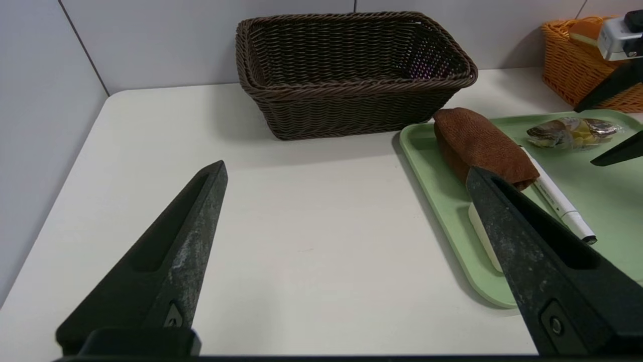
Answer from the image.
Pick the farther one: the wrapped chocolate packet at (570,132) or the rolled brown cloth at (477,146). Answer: wrapped chocolate packet
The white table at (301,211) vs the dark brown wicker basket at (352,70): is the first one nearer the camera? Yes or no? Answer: yes
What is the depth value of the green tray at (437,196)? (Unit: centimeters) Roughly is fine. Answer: 39
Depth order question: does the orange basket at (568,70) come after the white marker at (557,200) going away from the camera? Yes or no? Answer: yes
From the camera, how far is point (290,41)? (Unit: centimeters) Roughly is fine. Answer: 50
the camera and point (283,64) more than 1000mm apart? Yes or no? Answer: no
